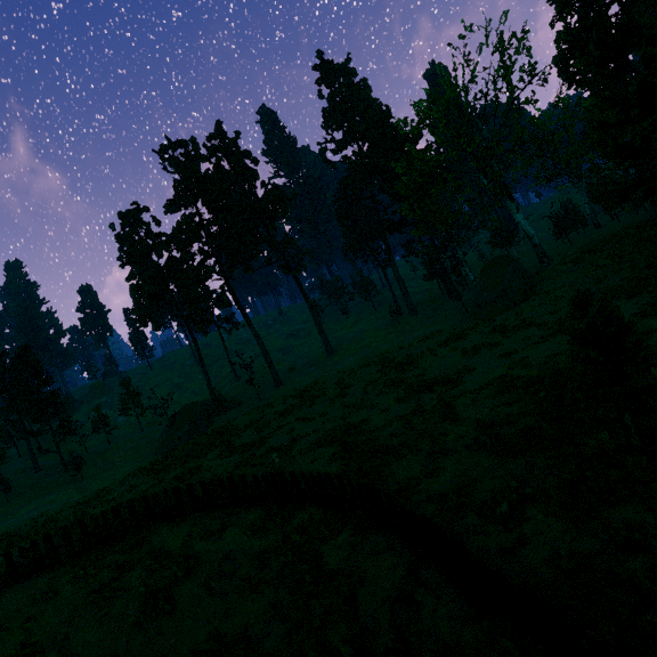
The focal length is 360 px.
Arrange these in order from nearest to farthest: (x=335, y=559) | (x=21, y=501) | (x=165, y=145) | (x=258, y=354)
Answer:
(x=335, y=559) < (x=21, y=501) < (x=165, y=145) < (x=258, y=354)

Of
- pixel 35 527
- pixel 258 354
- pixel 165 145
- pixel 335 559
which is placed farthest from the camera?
pixel 258 354

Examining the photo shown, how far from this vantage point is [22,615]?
469 inches

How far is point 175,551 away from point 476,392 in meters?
14.1

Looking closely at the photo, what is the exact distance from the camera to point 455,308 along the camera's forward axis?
4921 cm

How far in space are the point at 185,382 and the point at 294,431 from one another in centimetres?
5820

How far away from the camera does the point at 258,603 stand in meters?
10.6

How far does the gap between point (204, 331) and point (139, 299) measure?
8.78m

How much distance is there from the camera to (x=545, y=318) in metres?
25.8

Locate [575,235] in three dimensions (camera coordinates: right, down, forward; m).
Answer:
(44.66, -16.85, 67.87)

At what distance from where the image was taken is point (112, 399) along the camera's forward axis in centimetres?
7391

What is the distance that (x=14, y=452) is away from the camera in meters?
64.1

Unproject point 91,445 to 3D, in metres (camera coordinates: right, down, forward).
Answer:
(-37.92, 18.72, 57.09)

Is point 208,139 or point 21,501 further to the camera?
point 208,139

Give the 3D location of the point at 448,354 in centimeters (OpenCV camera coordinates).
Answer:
(885, 190, 2734)

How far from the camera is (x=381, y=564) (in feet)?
28.7

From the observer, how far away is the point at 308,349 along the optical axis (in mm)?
67179

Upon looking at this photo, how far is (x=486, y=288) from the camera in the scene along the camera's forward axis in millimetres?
36479

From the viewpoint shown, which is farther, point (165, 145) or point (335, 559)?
point (165, 145)

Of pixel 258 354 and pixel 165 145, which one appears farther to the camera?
pixel 258 354

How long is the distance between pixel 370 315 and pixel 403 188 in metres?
30.8

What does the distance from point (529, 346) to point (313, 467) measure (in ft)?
45.9

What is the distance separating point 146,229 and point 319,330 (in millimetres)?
27963
